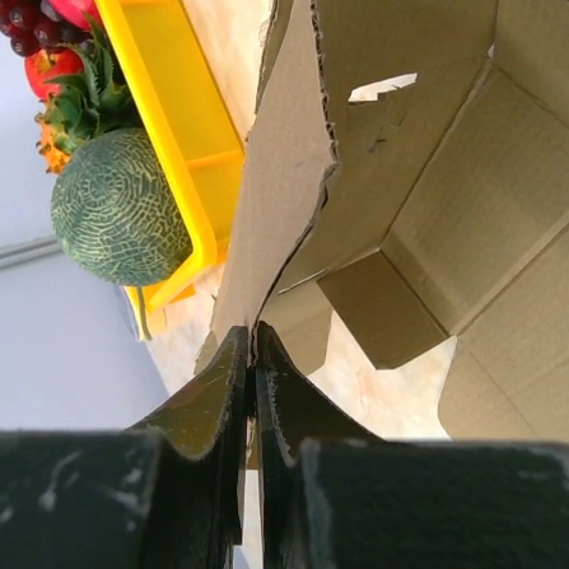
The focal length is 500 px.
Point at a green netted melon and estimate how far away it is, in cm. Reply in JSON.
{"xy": [119, 224], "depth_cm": 33.5}
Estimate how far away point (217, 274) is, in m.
0.46
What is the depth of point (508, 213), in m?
0.19
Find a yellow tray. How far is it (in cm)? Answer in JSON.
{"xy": [183, 111], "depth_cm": 32.5}
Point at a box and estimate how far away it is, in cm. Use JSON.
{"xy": [463, 206], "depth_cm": 20.1}
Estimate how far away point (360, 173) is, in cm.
19.2
